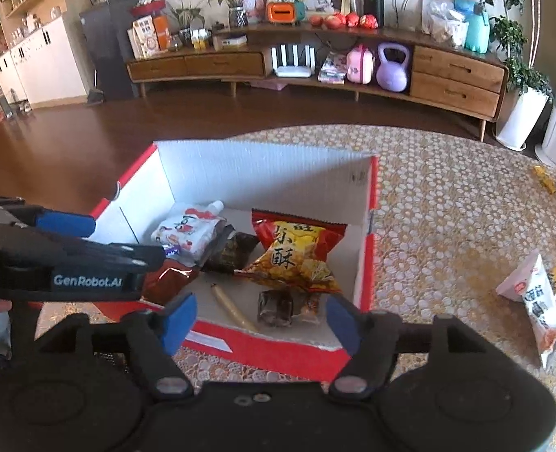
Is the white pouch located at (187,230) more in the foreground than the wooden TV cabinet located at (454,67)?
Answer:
yes
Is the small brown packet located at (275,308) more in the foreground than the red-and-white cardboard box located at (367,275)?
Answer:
no
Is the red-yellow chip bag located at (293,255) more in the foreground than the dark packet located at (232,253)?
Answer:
yes
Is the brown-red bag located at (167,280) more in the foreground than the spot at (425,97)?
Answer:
yes
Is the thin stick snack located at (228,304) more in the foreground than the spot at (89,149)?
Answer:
yes
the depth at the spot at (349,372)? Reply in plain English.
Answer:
Measured from the camera, the spot at (349,372) is 2.5 in away.
